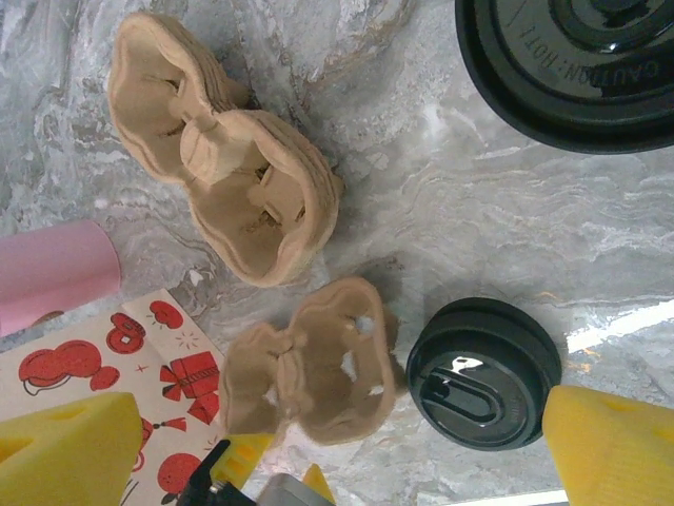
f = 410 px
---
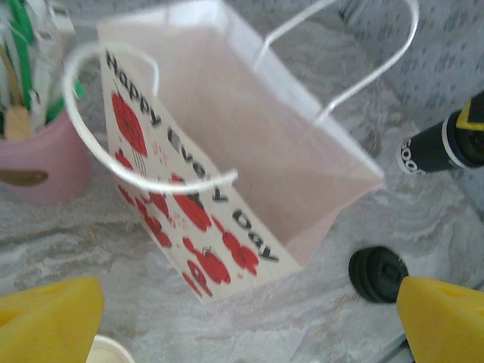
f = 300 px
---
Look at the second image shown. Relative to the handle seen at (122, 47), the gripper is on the right.
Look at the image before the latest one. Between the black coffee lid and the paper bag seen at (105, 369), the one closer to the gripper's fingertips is the black coffee lid.
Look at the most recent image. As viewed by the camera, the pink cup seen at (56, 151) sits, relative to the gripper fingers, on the left.
